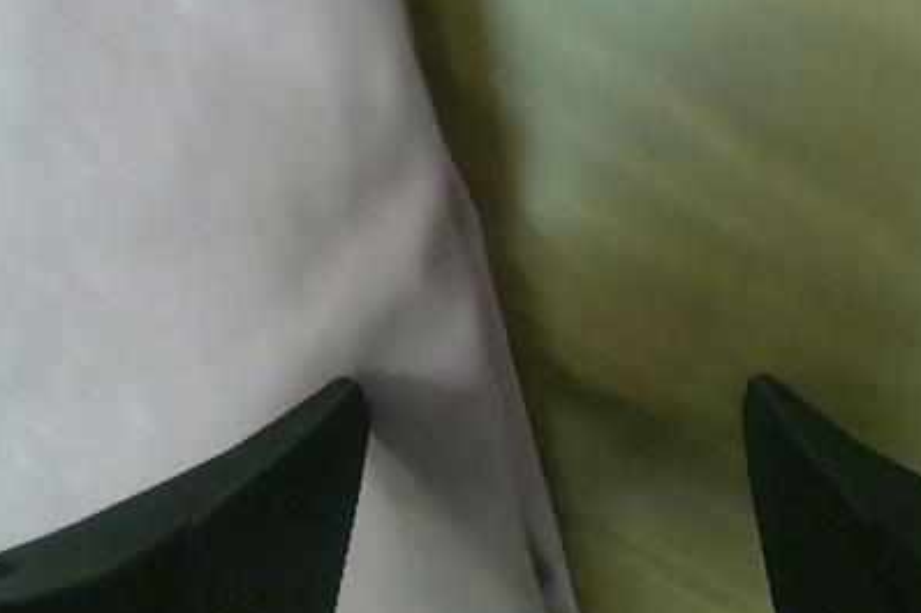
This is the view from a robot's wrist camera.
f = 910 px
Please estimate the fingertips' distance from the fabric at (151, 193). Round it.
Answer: I estimate 4 inches.
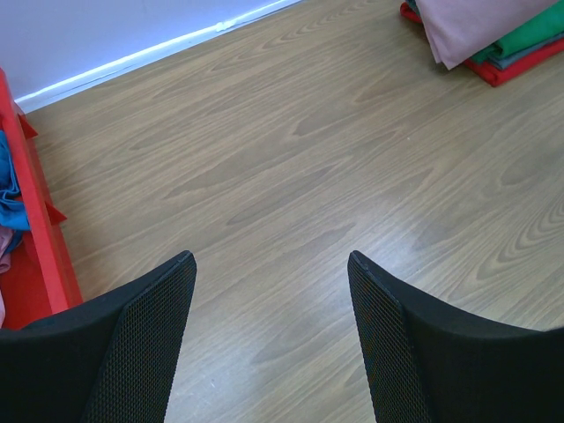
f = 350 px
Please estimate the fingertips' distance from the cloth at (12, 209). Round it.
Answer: I estimate 14 inches.
